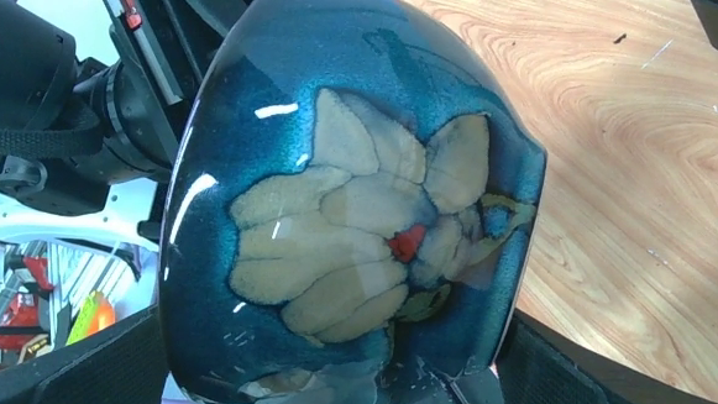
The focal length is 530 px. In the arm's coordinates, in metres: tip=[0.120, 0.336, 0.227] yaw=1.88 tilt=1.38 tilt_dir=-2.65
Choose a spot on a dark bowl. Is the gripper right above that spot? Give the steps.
Dark bowl: at (354, 197)
Where the gripper would land: (609, 402)
Gap right in the picture ≈ 0.043 m (as if seen from straight overhead; perspective puts the point's pixel left of the landing spot)
Gap up in the picture ≈ 0.004 m
Picture right, in the arm's axes = (cos(yaw), sin(yaw)) = (cos(1.88), sin(1.88)) = (-0.304, 0.953)
Picture up, in the arm's axes = (-sin(yaw), cos(yaw)) = (-0.953, -0.304)
Move = gap right · picture right + gap up · picture up = 0.043 · (-0.304, 0.953) + 0.004 · (-0.953, -0.304) = (-0.017, 0.040) m
Goal = tip + move = (0.120, 0.336) + (-0.017, 0.040) = (0.103, 0.376) m
Length of the move = √((-0.017)² + 0.040²) = 0.043 m
Lined up (within 0.02 m)? 0.043 ≥ 0.02, so no
